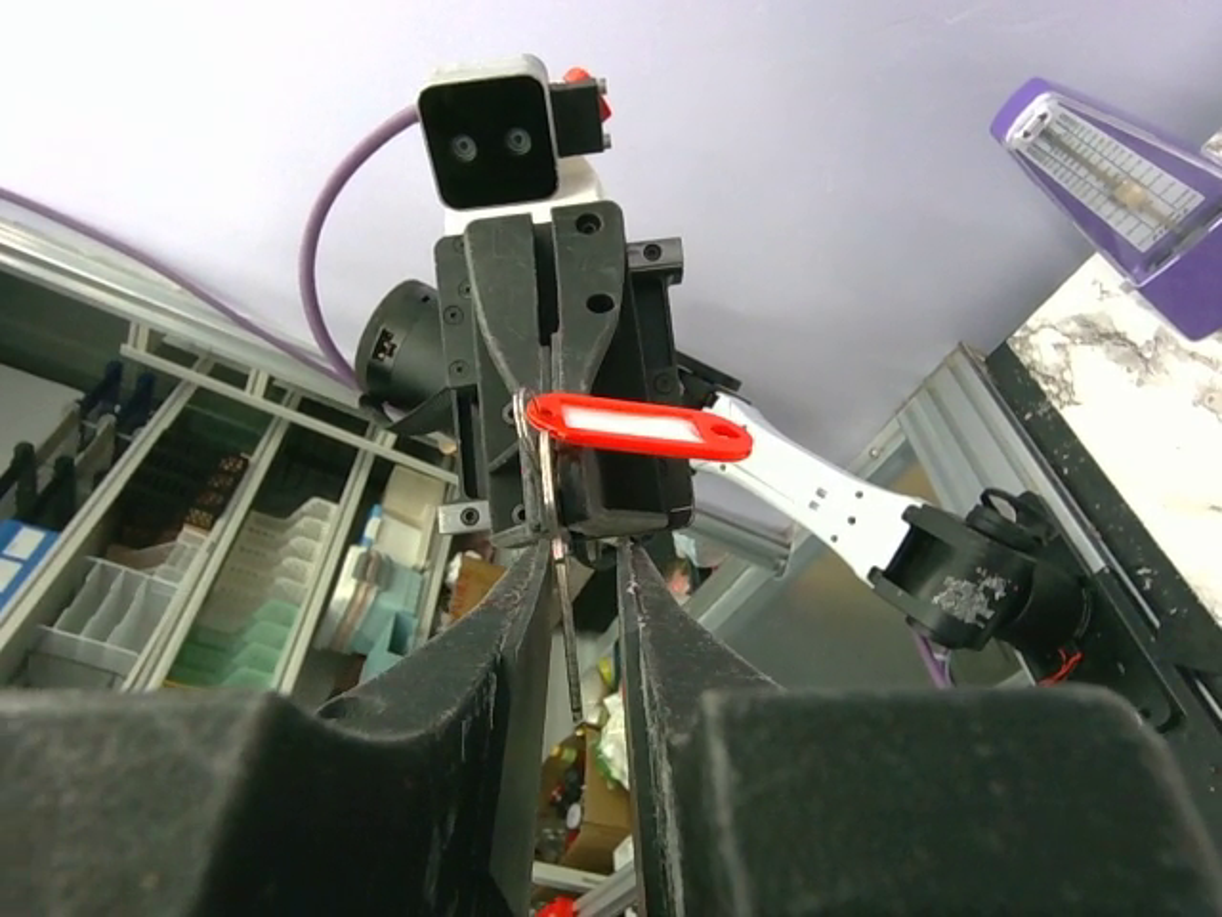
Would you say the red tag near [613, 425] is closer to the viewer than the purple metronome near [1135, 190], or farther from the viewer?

closer

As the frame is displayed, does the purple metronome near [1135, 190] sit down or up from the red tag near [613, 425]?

up

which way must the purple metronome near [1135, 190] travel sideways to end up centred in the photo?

left

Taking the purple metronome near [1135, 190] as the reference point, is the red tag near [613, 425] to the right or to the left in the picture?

left

